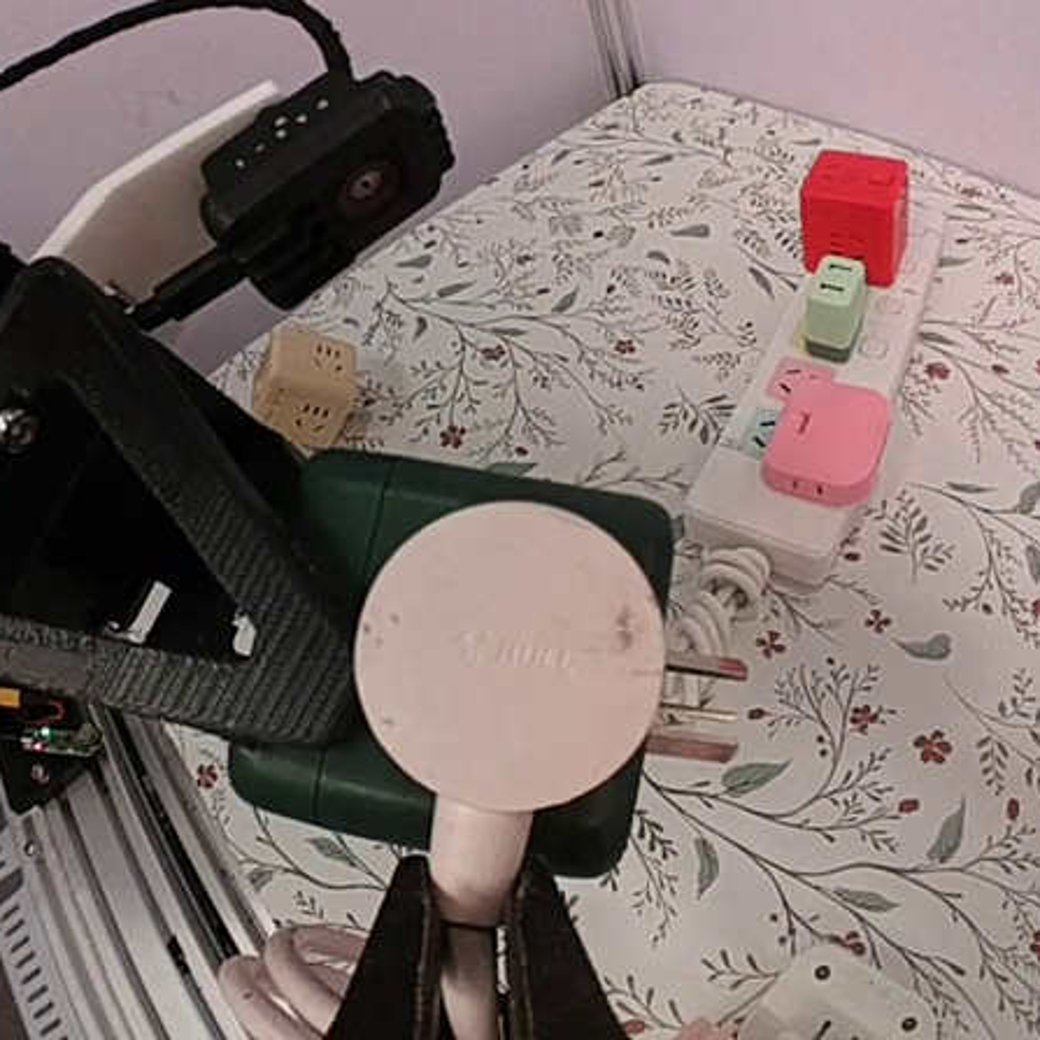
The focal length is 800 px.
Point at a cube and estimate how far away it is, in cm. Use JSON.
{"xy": [305, 378], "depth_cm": 48.4}
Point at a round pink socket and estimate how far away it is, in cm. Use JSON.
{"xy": [513, 634], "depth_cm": 9.2}
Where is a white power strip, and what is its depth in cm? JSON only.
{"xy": [734, 510], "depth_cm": 36.9}
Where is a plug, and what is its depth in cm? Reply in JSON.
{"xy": [827, 994], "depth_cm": 22.0}
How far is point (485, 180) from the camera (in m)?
0.768
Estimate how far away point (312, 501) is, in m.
0.117
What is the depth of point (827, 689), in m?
0.329
